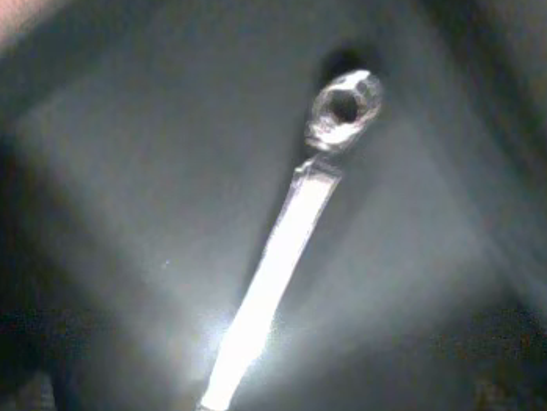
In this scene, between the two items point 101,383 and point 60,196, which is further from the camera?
point 101,383

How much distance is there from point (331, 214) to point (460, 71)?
0.064m

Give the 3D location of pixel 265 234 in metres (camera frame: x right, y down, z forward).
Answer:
(-0.003, 0.011, 0.188)

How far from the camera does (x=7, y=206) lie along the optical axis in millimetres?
186

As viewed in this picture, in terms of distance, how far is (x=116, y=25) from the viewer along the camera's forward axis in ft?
0.504

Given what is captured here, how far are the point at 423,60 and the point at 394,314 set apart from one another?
0.094m

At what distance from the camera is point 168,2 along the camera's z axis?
0.161 metres

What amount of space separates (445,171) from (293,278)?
0.067m

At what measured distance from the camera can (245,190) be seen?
0.598 feet

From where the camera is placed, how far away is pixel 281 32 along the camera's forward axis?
0.165m

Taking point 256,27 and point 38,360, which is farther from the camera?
point 38,360

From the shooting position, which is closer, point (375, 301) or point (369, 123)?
point (369, 123)

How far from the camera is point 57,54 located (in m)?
0.134

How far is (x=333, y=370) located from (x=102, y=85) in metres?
0.140

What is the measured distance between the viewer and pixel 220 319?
7.85 inches

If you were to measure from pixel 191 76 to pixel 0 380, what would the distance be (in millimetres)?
130

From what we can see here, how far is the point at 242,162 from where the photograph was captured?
179 millimetres

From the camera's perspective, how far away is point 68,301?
0.649 feet

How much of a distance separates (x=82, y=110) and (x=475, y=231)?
146 mm

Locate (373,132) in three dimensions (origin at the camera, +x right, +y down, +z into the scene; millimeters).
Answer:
(34, -25, 174)

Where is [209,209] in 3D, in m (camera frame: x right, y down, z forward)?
(-0.023, 0.001, 0.185)
